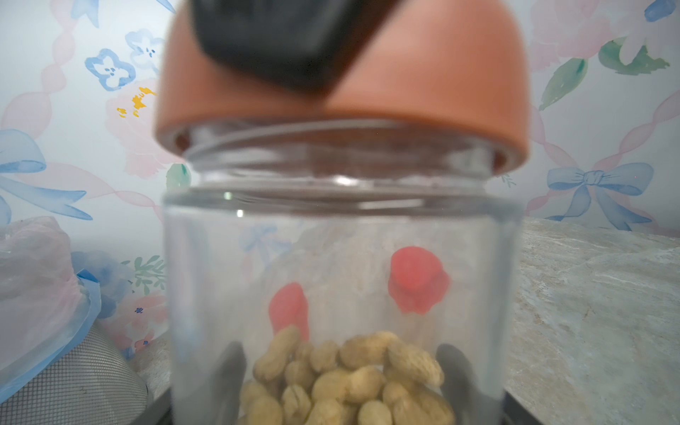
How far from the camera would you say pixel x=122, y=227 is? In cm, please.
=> 45.3
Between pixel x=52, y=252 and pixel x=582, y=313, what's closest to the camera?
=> pixel x=52, y=252
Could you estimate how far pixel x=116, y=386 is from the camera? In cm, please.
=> 30.6
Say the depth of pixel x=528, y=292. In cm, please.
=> 37.6
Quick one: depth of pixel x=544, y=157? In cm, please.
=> 51.6
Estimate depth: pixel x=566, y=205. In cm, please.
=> 52.4
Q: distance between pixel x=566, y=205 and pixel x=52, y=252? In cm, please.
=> 85.8
